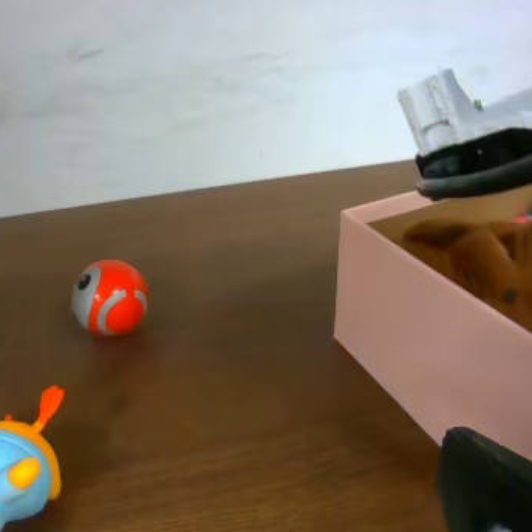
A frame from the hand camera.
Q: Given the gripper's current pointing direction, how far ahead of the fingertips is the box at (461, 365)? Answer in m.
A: ~0.137 metres
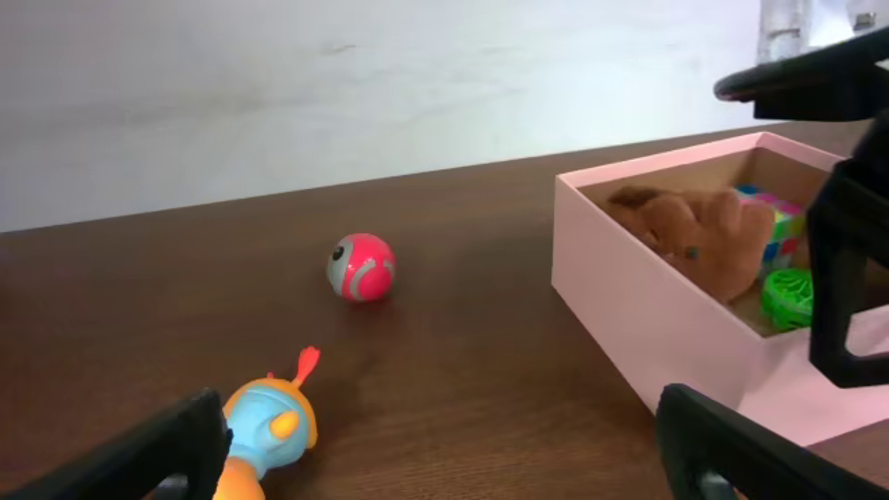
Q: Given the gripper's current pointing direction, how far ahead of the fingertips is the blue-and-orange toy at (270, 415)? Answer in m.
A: ~0.109 metres
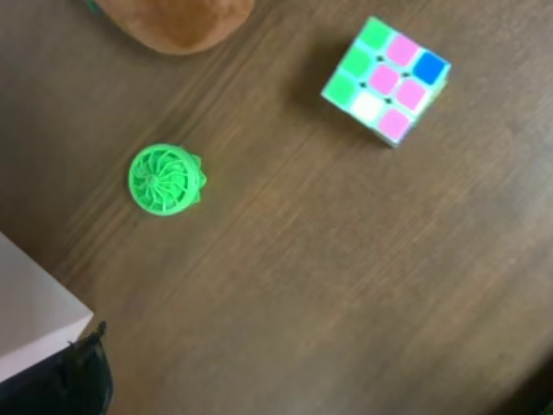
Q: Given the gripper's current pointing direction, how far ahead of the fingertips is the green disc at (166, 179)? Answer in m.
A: ~0.241 metres
